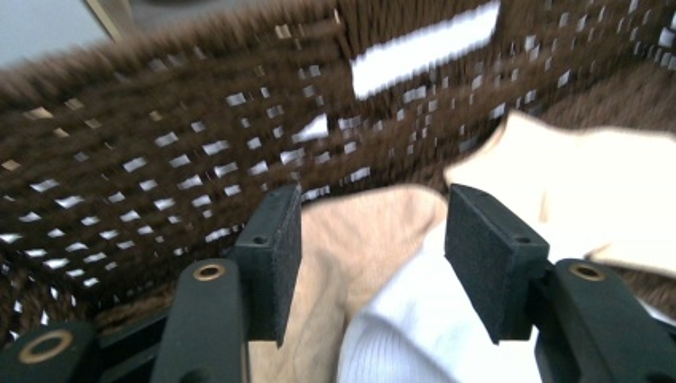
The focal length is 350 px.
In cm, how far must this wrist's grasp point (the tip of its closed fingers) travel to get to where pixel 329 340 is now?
4.9

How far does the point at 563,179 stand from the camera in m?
0.18

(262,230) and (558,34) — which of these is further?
(558,34)

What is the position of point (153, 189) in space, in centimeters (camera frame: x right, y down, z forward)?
(-7.2, -0.1, 13.4)

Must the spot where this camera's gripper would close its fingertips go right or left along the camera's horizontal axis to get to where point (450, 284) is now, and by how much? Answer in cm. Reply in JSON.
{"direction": "right", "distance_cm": 3.3}

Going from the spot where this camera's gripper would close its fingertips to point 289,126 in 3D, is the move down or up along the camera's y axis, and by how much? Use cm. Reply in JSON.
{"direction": "up", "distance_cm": 3.4}

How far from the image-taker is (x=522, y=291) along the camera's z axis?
0.07m

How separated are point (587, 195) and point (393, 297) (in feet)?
0.40

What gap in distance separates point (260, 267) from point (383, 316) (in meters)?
0.06

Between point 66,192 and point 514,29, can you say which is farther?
point 514,29

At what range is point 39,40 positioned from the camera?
3.411 ft

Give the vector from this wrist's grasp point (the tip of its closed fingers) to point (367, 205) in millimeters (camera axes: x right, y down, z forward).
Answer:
(5, -1, 66)

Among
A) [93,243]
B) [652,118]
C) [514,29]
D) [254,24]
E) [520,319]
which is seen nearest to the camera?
[520,319]

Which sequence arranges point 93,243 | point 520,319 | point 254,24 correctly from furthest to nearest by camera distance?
1. point 93,243
2. point 254,24
3. point 520,319

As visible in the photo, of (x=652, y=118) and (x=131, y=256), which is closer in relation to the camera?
(x=131, y=256)

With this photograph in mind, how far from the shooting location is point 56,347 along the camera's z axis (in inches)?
2.08

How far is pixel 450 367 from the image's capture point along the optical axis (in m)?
0.12

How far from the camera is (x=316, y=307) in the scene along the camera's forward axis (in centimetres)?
12.9

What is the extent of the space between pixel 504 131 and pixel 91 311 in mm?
231

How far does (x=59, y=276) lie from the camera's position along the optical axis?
5.70 inches

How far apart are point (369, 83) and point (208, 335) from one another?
11.9cm

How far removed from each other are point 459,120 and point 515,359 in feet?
0.40

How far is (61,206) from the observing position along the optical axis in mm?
122

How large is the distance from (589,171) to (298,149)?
0.15 metres

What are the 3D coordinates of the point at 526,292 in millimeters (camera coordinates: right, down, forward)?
(40, 21, 73)

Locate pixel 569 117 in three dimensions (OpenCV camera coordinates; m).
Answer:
(0.142, -0.046, 0.211)

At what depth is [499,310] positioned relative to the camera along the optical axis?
0.247 ft
